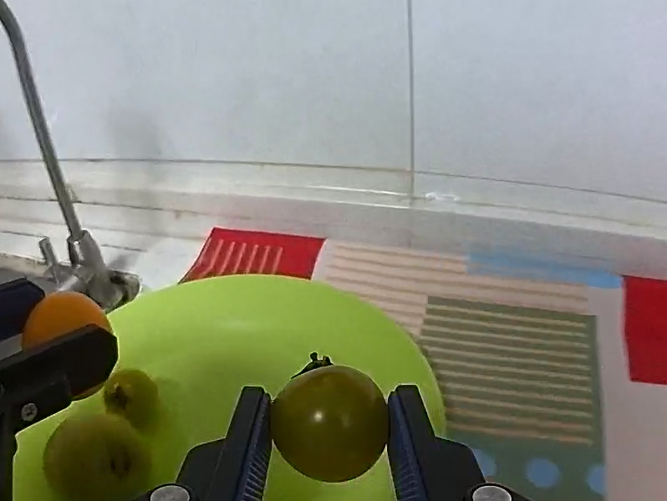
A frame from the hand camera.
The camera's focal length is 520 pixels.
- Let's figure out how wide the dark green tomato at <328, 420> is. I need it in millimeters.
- 27 mm.
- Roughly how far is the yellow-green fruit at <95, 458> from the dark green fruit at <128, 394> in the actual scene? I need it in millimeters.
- 55 mm.
